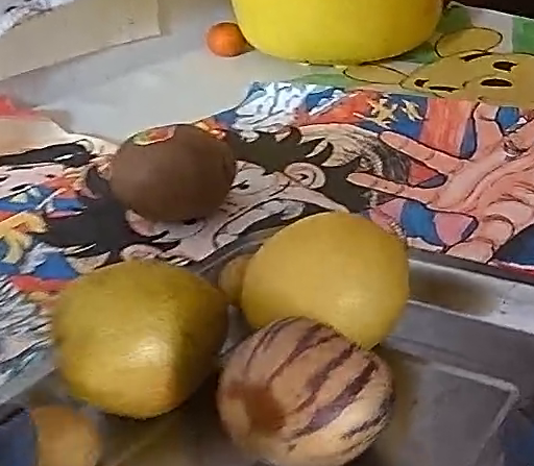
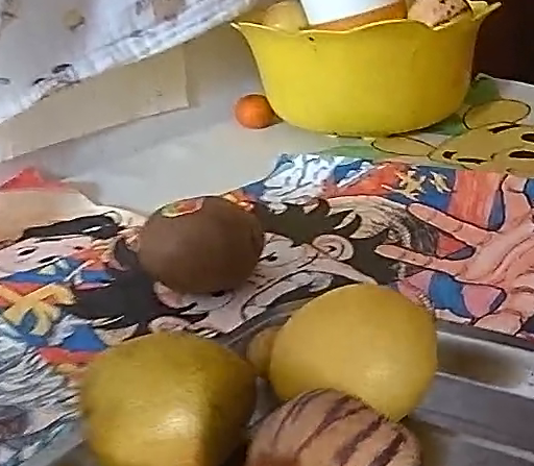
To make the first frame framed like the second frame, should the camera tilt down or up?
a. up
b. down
a. up
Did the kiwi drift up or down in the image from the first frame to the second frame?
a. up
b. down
b. down
